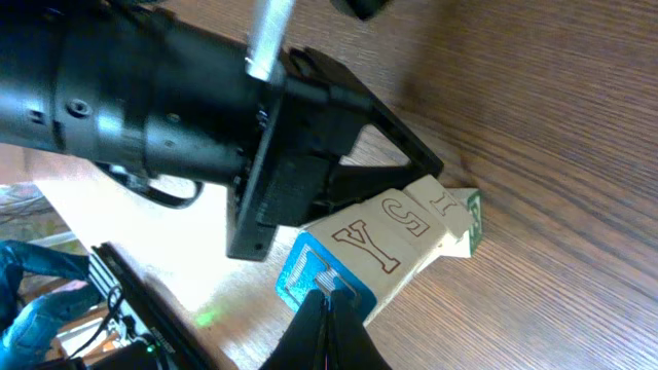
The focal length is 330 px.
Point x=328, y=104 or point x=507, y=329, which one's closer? point x=328, y=104
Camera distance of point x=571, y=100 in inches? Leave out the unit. 6
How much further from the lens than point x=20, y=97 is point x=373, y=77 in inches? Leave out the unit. 5
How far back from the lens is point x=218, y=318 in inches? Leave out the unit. 14
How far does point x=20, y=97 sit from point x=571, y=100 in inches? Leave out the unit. 8
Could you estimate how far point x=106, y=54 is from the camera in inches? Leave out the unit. 4
